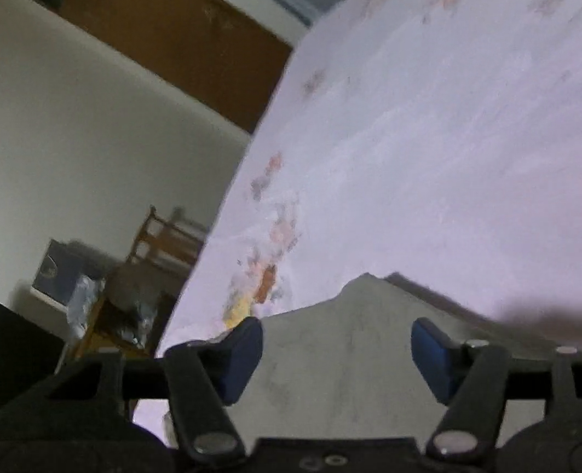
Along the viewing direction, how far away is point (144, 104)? 2.455 meters
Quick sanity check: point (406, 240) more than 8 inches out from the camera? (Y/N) Y
